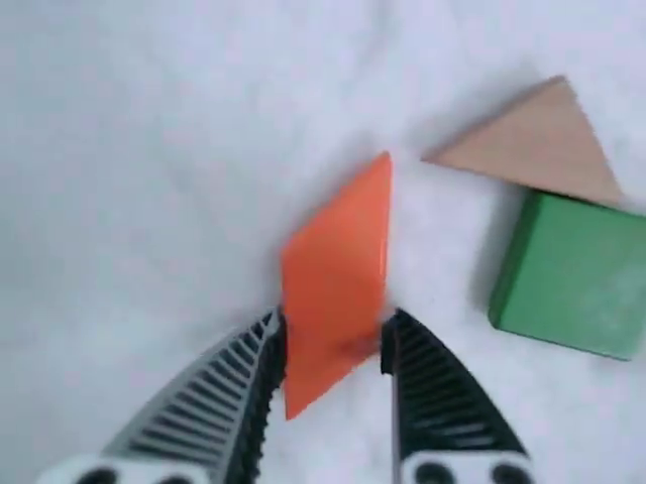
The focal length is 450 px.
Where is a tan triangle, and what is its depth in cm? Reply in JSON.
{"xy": [535, 140], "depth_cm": 9.7}
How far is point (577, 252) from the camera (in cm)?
10.3
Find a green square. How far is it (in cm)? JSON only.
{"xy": [576, 276], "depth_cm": 10.4}
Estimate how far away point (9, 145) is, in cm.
11.0
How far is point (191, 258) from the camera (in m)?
0.12
